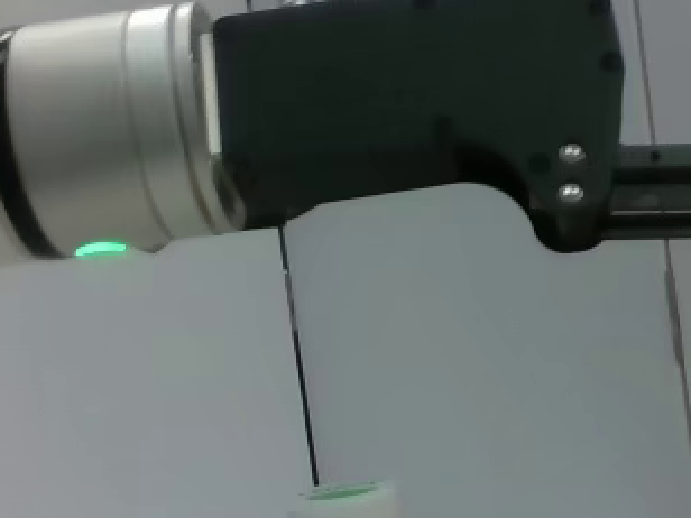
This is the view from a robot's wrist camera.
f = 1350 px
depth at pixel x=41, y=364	92.5 centimeters.
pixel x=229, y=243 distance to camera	98.8 centimeters.
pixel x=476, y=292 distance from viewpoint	81.1 centimeters.
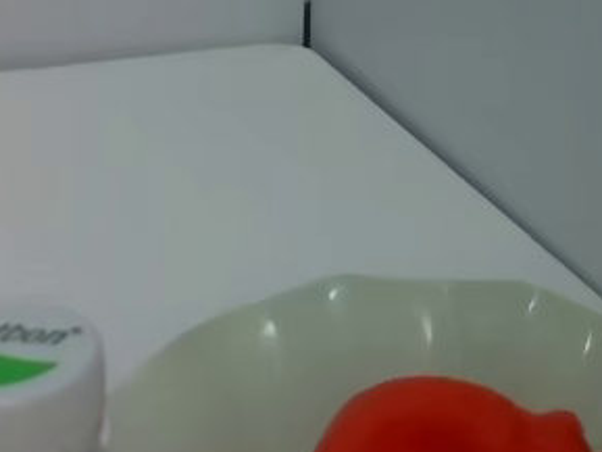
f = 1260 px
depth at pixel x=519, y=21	59.6 centimeters.
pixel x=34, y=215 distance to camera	63.2 centimeters.
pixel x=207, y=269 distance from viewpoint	58.8 centimeters.
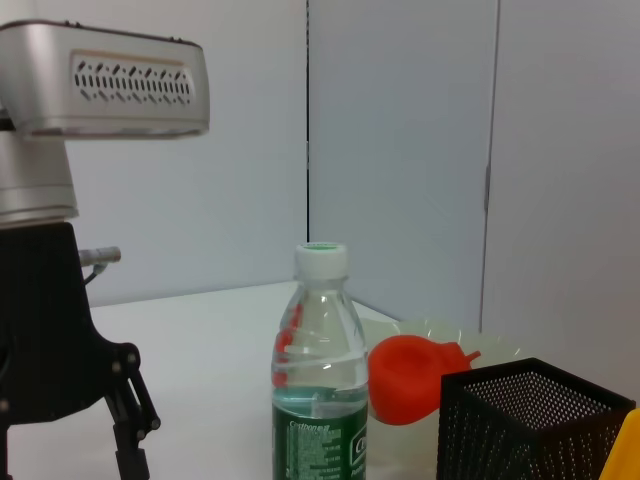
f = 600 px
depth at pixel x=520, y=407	36.8 centimeters.
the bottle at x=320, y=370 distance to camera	35.1 centimeters.
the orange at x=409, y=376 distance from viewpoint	49.9 centimeters.
